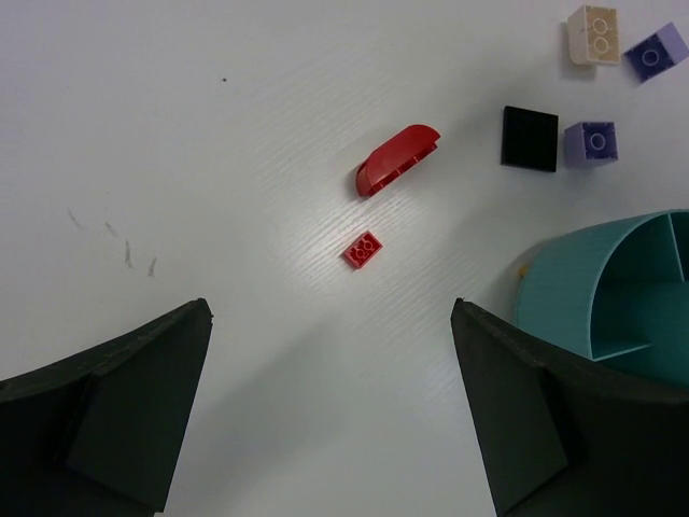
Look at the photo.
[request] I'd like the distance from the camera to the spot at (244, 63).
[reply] roughly 299 mm
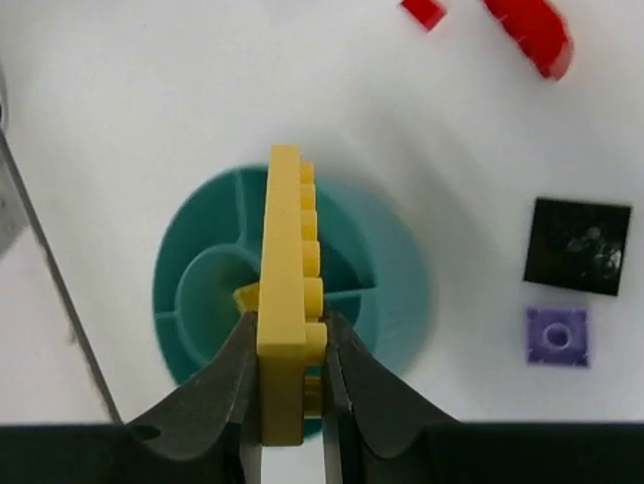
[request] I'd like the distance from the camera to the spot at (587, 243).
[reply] roughly 304 mm
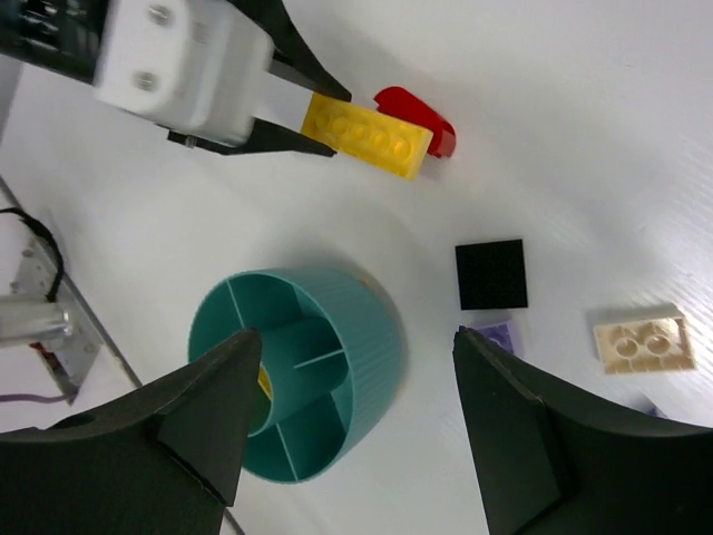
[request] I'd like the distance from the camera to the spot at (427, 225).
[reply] roughly 335 mm
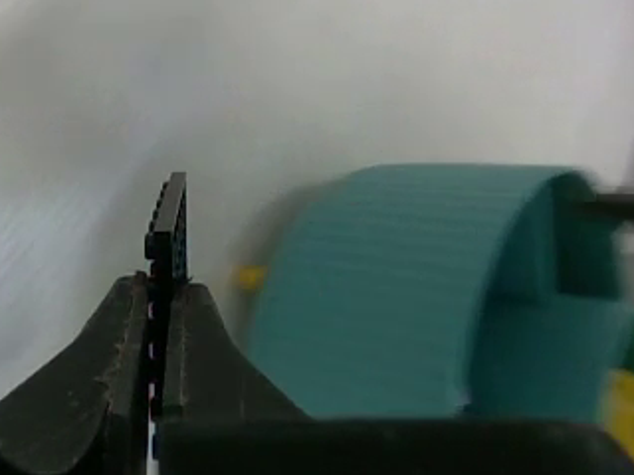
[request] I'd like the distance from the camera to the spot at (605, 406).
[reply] roughly 240 mm
